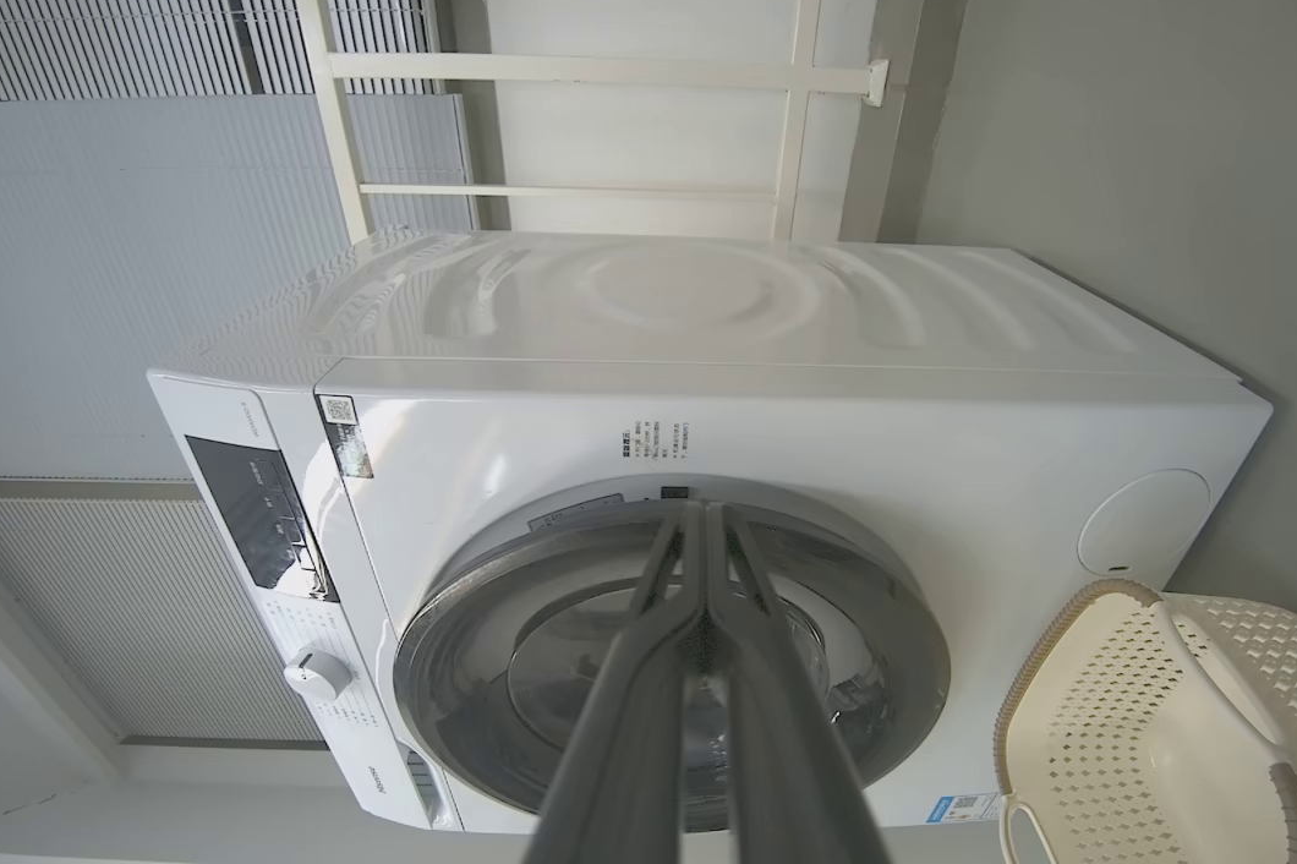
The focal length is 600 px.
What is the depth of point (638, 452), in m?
0.407
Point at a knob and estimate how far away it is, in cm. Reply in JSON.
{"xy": [315, 672], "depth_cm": 51.3}
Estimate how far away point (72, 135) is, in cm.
101.9
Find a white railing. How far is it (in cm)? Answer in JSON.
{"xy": [799, 76], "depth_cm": 97.8}
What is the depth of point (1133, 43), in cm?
55.7
